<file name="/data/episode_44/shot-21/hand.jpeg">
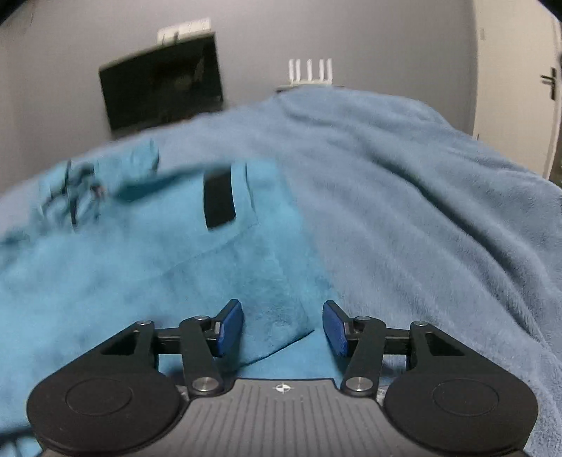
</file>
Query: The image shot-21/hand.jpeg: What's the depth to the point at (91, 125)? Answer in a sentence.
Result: I'd estimate 1.4 metres.
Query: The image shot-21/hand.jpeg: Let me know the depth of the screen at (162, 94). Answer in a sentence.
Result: The camera is 1.3 metres from the screen at (162, 94).
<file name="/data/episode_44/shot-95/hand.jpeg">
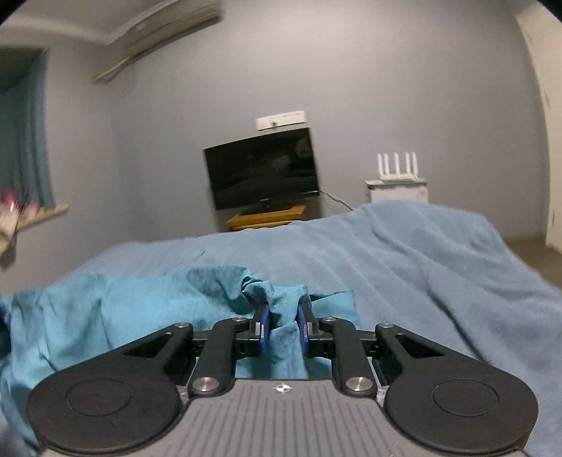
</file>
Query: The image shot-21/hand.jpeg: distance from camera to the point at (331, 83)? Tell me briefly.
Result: About 1.5 metres.
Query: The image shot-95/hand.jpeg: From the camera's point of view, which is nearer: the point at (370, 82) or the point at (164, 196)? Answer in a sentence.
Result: The point at (370, 82) is closest.
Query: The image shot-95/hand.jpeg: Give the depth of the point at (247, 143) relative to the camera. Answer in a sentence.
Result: That's 1.8 metres.
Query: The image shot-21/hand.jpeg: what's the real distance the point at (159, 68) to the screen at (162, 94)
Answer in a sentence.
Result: It comes to 0.2 metres.
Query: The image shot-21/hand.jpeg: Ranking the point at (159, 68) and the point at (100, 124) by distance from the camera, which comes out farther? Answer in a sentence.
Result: It's the point at (100, 124).
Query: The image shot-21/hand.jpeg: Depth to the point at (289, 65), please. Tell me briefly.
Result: 1.5 metres, roughly.
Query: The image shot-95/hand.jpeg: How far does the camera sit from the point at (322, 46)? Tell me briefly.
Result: 1.6 metres, roughly.
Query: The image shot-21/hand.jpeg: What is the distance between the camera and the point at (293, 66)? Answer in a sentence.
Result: It's about 1.5 metres away.
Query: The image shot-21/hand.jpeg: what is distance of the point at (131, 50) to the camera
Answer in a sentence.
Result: The camera is 1.2 metres from the point at (131, 50).
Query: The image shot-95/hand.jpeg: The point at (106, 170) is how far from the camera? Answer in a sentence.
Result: Its depth is about 2.2 metres.
